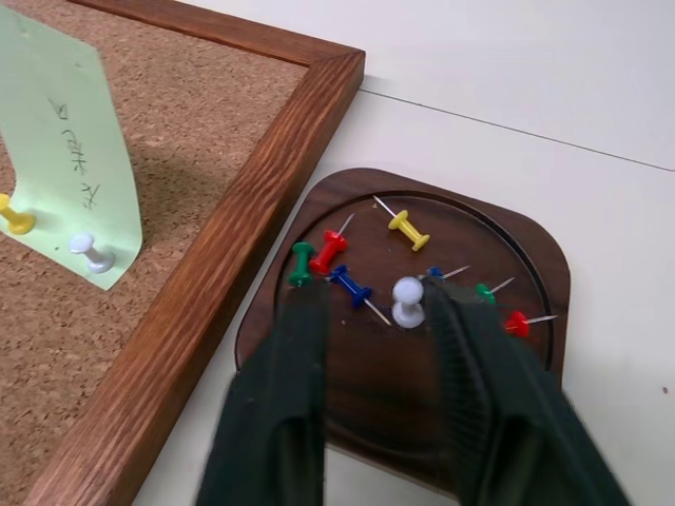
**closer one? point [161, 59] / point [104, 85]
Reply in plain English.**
Point [104, 85].

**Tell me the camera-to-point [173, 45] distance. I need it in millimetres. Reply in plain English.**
Approximately 185 mm.

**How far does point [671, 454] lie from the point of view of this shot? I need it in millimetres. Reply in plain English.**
Looks like 117 mm.

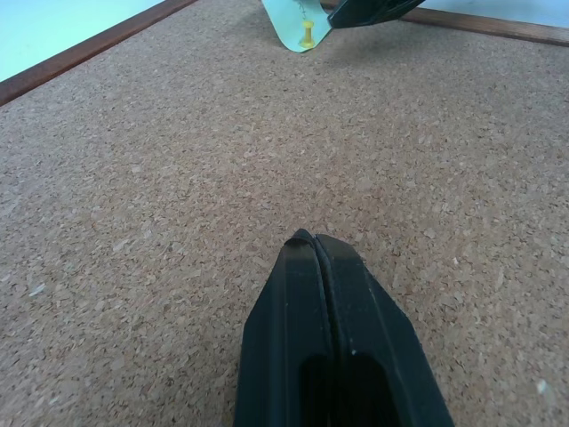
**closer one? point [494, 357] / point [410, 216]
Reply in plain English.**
Point [494, 357].

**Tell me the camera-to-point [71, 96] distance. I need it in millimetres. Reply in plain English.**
Approximately 175 mm.

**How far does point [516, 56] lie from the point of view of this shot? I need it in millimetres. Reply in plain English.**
Looks like 182 mm.

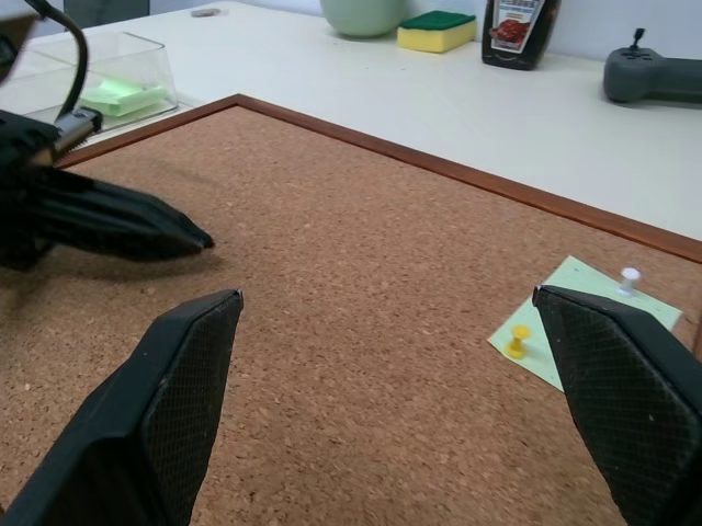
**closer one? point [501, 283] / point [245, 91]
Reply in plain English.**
Point [501, 283].

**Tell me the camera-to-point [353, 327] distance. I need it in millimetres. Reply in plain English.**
Approximately 182 mm.

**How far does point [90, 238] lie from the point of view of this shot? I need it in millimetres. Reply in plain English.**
Looks like 188 mm.

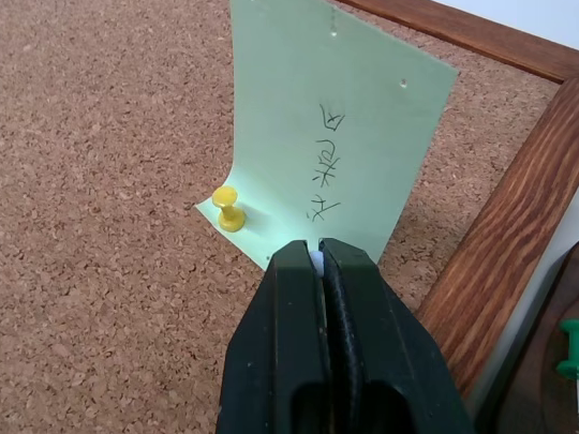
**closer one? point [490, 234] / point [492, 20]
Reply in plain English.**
Point [490, 234].

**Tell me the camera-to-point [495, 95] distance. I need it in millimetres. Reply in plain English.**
Approximately 148 mm.

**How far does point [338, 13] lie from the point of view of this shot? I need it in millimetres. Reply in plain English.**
Looks like 76 mm.

